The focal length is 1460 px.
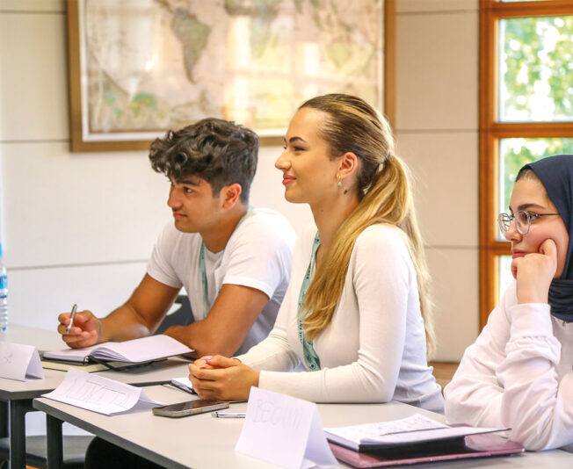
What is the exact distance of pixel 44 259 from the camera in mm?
6925

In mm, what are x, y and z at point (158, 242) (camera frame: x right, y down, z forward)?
(-444, 29, 5066)

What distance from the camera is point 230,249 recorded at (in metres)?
4.62

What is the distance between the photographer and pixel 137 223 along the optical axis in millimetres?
7290

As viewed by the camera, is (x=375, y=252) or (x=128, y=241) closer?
(x=375, y=252)

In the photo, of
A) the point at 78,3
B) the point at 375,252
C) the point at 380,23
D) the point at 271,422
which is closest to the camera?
the point at 271,422

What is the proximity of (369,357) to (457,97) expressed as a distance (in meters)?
5.11

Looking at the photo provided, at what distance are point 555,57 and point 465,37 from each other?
0.52m

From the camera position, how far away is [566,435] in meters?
2.61

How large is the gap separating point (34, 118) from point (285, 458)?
4.66m

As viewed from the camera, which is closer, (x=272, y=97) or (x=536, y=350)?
(x=536, y=350)

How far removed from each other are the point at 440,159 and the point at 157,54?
1.94 meters

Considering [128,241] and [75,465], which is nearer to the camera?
[75,465]

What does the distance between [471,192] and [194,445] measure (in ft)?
18.9

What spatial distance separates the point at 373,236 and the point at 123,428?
0.86 meters

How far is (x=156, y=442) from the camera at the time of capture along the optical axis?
273 cm

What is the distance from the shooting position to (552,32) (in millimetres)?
8105

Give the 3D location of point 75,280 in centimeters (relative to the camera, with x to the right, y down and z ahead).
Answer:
(-102, 22, 705)

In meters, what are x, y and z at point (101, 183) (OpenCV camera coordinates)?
(-0.90, -0.25, 7.13)

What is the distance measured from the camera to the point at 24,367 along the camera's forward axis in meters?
3.76

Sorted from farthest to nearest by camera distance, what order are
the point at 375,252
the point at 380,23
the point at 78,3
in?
the point at 380,23
the point at 78,3
the point at 375,252

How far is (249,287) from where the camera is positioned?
4.41m

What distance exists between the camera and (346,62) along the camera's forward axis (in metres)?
7.95
